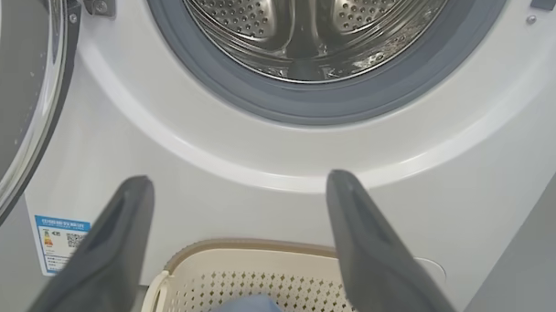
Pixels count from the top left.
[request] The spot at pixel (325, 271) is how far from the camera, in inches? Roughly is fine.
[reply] 22 inches.
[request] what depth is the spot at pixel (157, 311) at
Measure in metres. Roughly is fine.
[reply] 0.45 metres.
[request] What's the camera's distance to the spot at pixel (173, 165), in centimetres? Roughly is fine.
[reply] 47 centimetres.
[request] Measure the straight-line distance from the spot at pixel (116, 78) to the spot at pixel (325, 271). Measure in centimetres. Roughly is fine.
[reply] 33 centimetres.
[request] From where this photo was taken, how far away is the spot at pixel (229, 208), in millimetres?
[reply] 509 millimetres.
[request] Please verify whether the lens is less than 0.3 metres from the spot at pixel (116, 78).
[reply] No.
